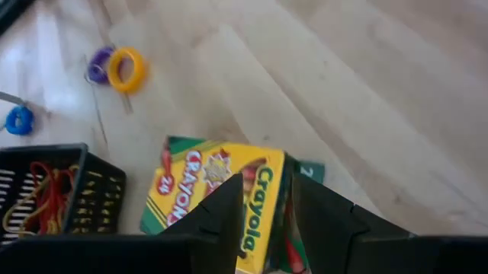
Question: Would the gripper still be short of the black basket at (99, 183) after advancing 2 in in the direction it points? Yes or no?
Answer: yes

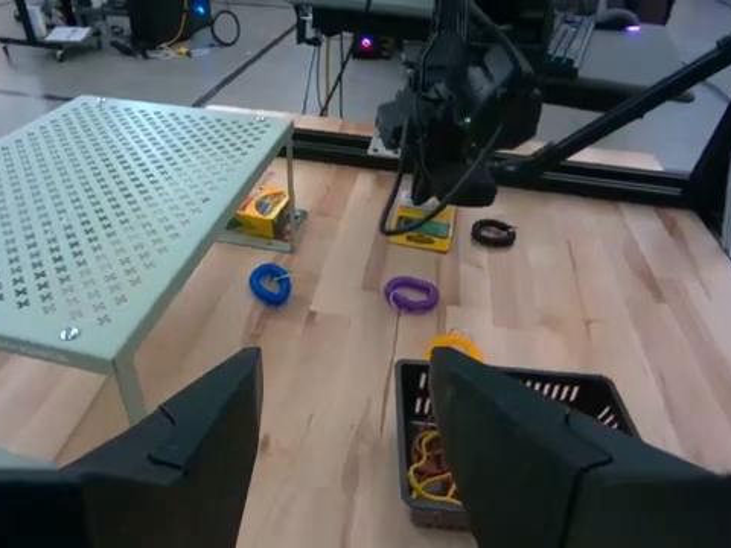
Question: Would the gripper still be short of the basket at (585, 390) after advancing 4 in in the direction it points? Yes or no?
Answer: yes

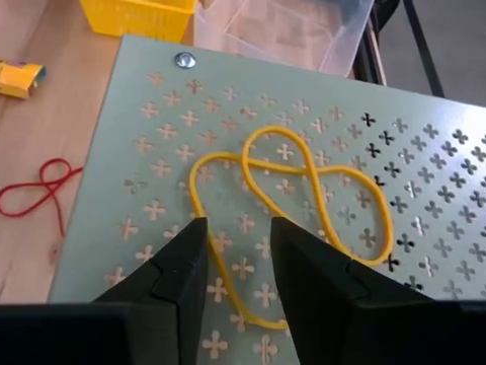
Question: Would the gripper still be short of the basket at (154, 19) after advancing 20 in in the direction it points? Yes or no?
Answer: no

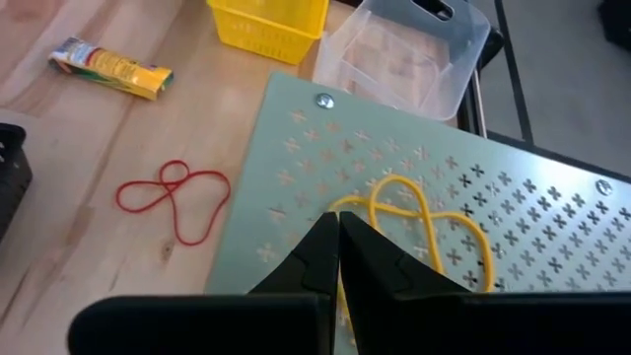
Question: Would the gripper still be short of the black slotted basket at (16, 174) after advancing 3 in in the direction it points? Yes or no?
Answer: yes

